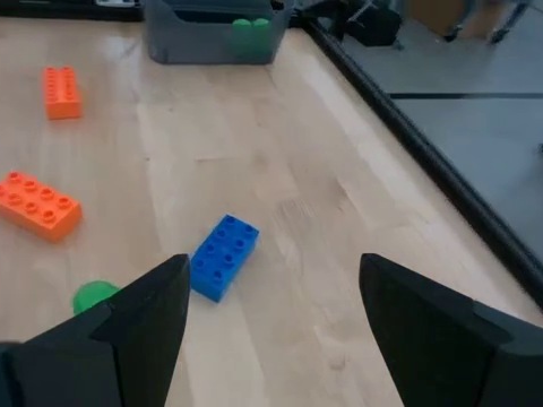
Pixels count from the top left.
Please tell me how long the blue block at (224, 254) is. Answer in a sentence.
Measured along its longest side, the blue block at (224, 254) is about 2.5 inches.
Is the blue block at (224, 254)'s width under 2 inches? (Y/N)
Y
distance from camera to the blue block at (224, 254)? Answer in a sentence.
The camera is separated from the blue block at (224, 254) by 10.3 inches.
